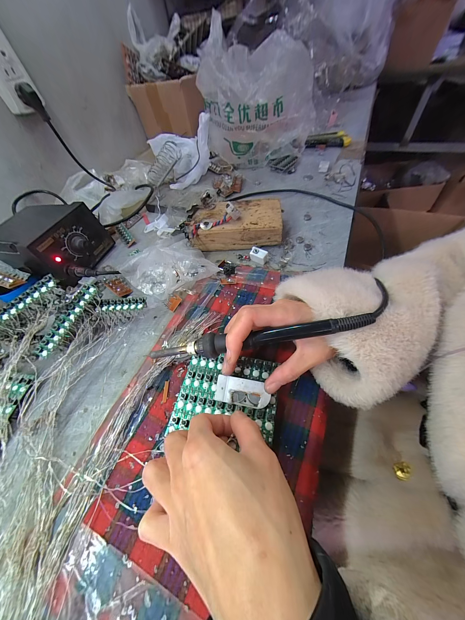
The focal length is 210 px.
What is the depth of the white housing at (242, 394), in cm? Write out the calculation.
Endpoints: (216, 387), (270, 398)
Physical span ≈ 5.2 cm
Span in the image = √((270 - 216)² + (398 - 387)²) = 55 px
Depth = focal length · physical span / span in the image = 210 · 5.2 / 55 = 19.9 cm
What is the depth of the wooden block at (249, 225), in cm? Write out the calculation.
Endpoints: (189, 229), (283, 221)
Physical span ≈ 15.5 cm
Span in the image = √((283 - 189)² + (229 - 221)²) = 94 px
Depth = focal length · physical span / span in the image = 210 · 15.5 / 94 = 34.6 cm
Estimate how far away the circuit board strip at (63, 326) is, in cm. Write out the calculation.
Endpoints: (95, 284), (37, 357)
Physical span ≈ 10.9 cm
Span in the image = √((95 - 37)² + (357 - 284)²) = 93 px
Depth = focal length · physical span / span in the image = 210 · 10.9 / 93 = 24.6 cm
